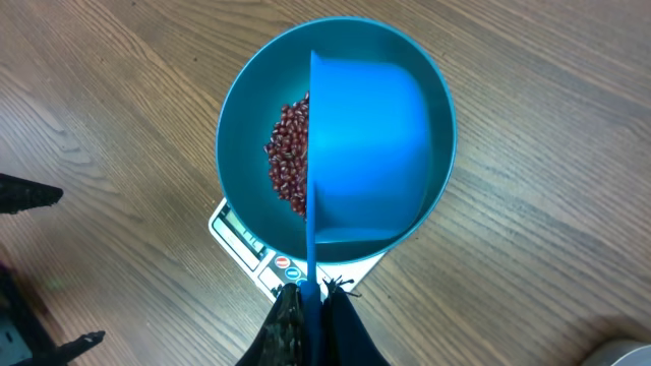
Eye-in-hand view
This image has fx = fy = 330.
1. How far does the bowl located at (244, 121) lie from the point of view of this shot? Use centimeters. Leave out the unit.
26.5
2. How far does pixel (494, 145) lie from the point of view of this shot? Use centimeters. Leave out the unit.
28.2
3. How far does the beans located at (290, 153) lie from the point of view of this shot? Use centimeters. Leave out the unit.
28.0
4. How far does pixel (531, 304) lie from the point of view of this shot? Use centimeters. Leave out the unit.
26.5
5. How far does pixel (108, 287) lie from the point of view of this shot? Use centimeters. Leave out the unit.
39.8
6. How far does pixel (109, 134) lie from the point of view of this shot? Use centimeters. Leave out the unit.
41.7
